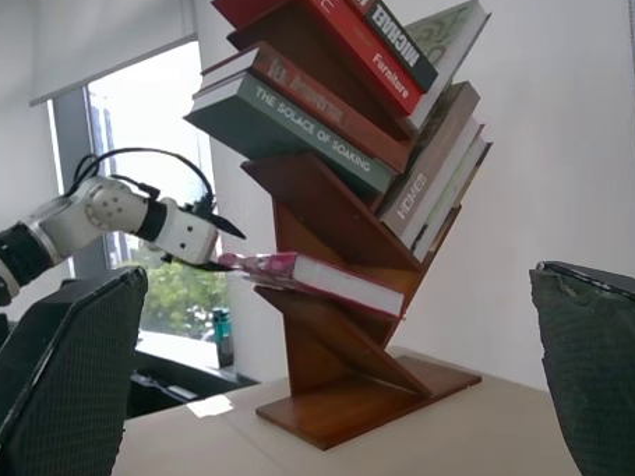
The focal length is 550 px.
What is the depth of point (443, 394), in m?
0.713
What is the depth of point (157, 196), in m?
0.588
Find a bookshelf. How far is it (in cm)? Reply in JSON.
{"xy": [337, 366], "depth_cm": 81.4}
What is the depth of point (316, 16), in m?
0.532
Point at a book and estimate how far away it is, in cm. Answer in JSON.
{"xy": [302, 274], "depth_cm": 53.2}
